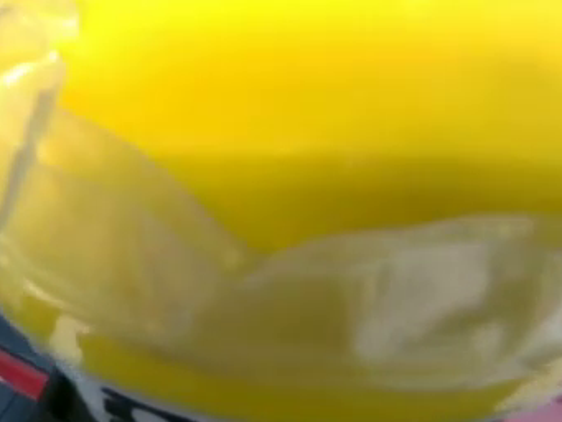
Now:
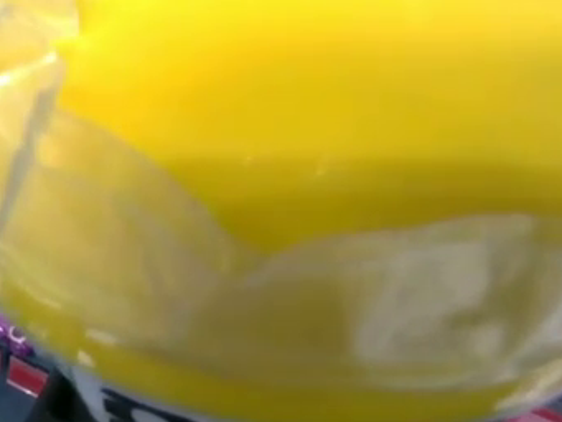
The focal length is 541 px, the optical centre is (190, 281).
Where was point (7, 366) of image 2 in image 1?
out of view
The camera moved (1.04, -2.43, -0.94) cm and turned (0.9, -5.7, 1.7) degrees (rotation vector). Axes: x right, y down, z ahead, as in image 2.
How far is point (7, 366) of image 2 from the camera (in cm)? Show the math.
Match in image 1: out of view, so can't triangulate
Depth by eye ≈ 73.2 cm
